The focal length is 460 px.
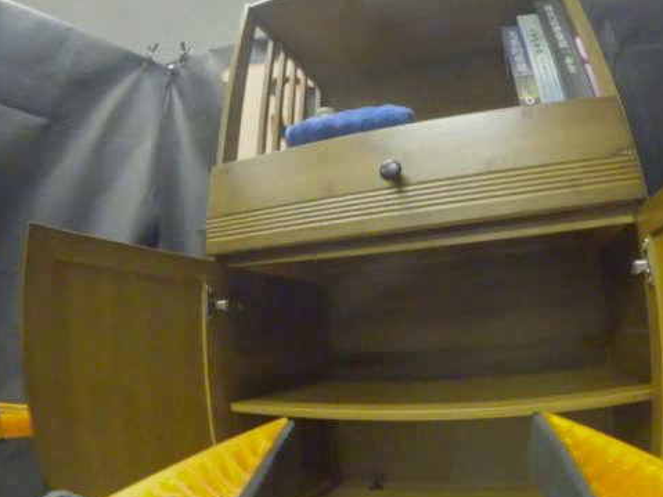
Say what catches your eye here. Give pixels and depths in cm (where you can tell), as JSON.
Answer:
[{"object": "bare inner shelf", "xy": [440, 399]}, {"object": "brown wooden shoe cabinet", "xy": [427, 175], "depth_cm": 48.6}]

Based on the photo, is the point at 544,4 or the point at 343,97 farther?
the point at 343,97

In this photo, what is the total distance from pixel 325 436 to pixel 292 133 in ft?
2.200

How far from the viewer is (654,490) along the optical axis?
75 mm

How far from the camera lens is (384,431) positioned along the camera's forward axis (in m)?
0.816

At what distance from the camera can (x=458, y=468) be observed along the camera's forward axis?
0.744m

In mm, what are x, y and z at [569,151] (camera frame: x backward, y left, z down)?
(-422, -256, -121)

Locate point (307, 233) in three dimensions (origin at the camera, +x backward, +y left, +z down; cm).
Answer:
(-53.1, 2.9, -2.0)

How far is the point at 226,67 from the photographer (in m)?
1.103

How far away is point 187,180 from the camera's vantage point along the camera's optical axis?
1.041 meters

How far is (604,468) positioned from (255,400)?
0.564 metres

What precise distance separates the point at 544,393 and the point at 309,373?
0.435m

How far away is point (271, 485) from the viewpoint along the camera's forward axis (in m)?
0.117

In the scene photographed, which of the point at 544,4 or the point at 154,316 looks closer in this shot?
the point at 154,316

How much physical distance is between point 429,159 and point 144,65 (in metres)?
1.005

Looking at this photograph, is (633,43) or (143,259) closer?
(143,259)

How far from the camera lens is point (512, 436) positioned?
0.717 metres

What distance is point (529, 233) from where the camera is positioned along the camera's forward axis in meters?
0.439
